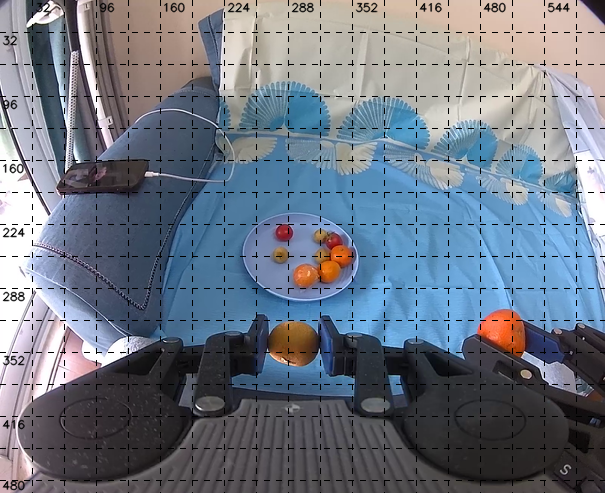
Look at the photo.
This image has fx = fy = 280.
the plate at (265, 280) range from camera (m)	0.448
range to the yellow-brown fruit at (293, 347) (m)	0.127
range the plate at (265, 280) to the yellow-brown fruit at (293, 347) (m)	0.325
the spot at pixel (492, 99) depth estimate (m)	0.616
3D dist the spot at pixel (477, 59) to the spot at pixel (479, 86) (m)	0.090
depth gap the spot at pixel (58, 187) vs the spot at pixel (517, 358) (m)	0.220
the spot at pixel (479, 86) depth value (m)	0.608
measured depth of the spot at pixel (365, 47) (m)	0.591
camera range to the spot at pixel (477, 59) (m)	0.559
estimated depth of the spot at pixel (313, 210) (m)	0.580
